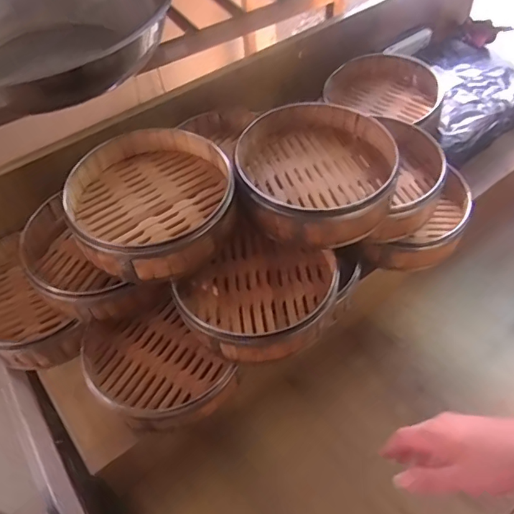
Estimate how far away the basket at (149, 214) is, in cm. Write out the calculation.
Endpoints: (61, 202), (235, 202)
Physical span ~ 22.4 cm
Span in pixels = 235 - 61 = 174 px
Focal length ~ 480 px
Depth = focal length * physical span / span in pixels = 480 * 22.4 / 174 = 61.8 cm
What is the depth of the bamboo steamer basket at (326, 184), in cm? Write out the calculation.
Endpoints: (234, 168), (399, 168)
Physical span ~ 22.1 cm
Span in pixels = 399 - 234 = 165 px
Depth = focal length * physical span / span in pixels = 480 * 22.1 / 165 = 64.3 cm
